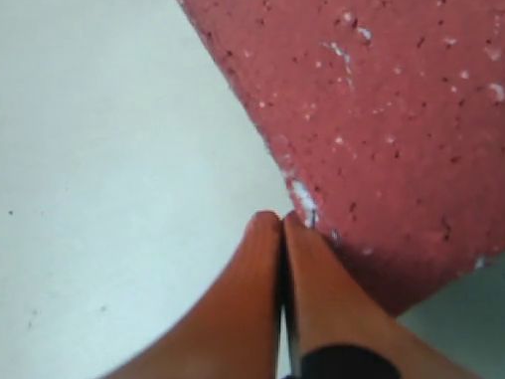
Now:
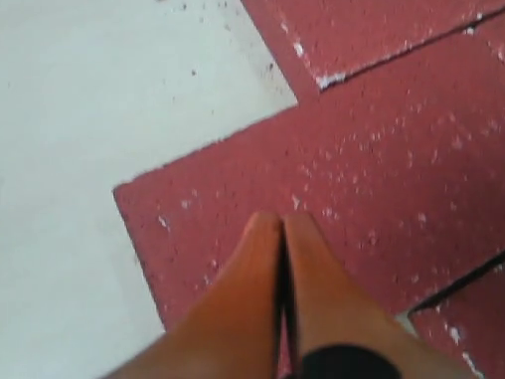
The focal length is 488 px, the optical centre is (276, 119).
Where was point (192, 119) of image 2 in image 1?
out of view
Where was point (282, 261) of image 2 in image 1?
on the gripper
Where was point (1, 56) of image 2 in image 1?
out of view
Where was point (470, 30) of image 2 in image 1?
out of view
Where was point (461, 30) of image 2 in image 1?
out of view
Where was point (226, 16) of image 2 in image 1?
out of view
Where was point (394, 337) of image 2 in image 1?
on the gripper
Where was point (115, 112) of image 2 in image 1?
out of view
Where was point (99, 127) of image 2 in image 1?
out of view
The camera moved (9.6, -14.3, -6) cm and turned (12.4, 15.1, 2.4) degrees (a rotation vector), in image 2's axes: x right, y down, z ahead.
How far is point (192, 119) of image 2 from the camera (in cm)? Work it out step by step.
Match in image 1: out of view, so can't triangulate
Depth by eye ≈ 33.5 cm
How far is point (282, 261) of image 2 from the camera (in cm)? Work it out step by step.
Match in image 1: it moves with the camera, so can't triangulate
Depth by eye ≈ 9.7 cm
